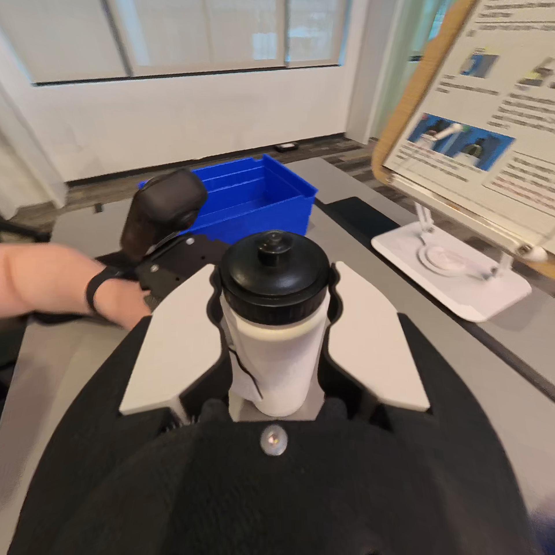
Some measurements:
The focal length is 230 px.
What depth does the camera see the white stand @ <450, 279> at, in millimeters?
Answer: 399 mm
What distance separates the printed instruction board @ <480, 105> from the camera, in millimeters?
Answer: 279 mm
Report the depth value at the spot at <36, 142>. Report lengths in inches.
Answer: 77.3 in
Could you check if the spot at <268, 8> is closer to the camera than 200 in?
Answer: yes
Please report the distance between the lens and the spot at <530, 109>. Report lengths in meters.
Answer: 0.245 m
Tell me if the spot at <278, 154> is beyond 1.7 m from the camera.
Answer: yes
